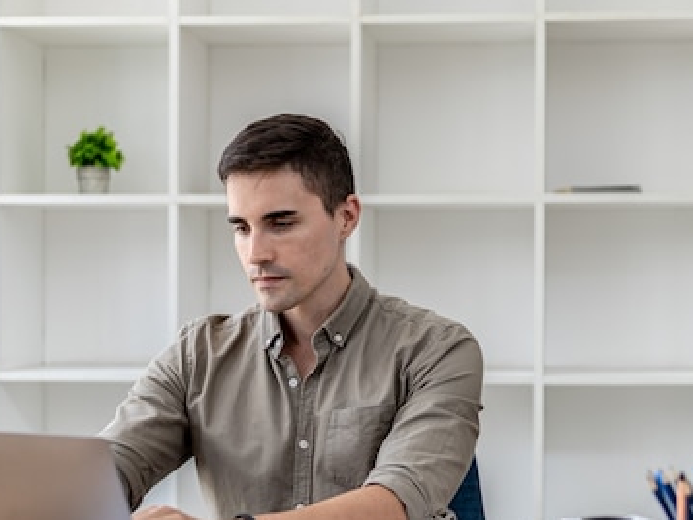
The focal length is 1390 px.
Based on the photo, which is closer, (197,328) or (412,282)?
(197,328)

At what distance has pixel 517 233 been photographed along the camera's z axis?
11.9ft

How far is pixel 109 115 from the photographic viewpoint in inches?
149

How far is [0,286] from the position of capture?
350cm

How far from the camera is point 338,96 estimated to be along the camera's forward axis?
370 cm

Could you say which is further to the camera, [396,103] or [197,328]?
[396,103]

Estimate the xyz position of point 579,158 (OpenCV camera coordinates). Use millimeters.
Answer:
(610, -267, 3613)

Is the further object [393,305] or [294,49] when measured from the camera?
[294,49]

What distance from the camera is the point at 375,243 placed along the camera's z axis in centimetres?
365

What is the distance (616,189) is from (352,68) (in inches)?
28.0

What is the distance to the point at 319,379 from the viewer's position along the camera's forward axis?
245 centimetres

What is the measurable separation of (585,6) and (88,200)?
1.36 m

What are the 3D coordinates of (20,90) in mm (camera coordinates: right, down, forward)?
(-839, -437, 3643)

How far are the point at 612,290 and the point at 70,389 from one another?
1.48m

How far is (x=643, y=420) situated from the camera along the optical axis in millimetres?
3595

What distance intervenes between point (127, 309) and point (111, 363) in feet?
0.50

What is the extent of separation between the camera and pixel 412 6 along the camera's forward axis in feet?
12.0

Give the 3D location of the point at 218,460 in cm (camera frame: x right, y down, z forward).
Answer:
(-23, 35, 245)

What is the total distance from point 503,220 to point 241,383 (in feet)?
4.45

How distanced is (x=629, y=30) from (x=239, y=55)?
1.04m

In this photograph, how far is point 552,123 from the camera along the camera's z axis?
3.63 meters
